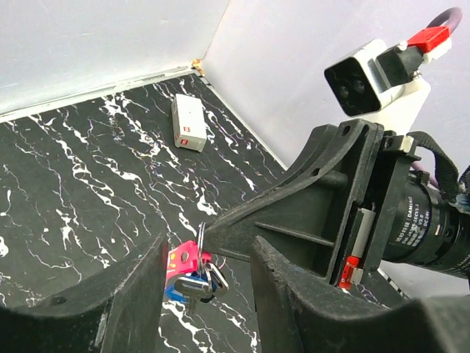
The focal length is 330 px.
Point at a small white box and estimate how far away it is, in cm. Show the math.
Location: (188, 118)
Endpoints: (174, 124), (203, 121)
Span in the image = √((203 − 174)² + (124 − 121)²) = 29 px
Physical span ≈ 5.9 cm
Distance = focal length × physical span / span in the image = 330 × 5.9 / 29 = 67.1 cm
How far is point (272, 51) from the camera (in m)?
0.693
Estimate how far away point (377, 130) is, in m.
0.191
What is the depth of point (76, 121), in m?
0.564
